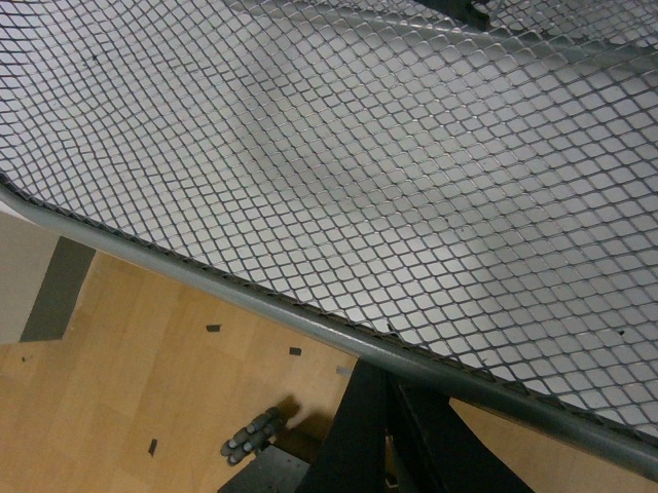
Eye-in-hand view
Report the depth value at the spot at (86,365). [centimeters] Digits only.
106.2

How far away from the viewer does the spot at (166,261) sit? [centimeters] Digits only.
9.4

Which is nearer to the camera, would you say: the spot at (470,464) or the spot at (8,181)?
spot at (470,464)

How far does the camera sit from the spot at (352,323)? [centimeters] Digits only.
8.8

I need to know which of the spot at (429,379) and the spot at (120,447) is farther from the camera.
spot at (120,447)

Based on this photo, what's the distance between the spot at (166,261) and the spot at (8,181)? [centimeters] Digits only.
6.8

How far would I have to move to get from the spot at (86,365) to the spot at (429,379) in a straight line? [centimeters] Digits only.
121.1

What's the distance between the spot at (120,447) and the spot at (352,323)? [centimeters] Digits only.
115.6

